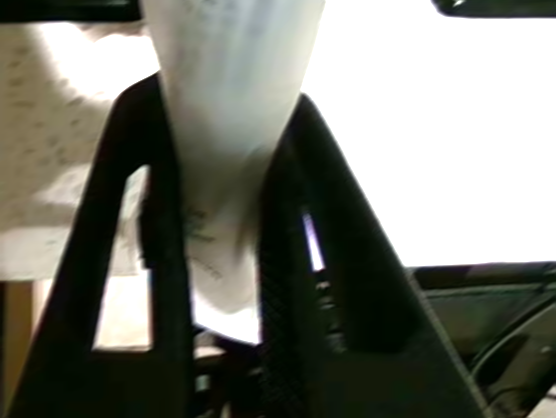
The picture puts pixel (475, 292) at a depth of 427 millimetres.
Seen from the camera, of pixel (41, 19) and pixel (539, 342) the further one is pixel (539, 342).
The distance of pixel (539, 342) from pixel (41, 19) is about 409 millimetres.
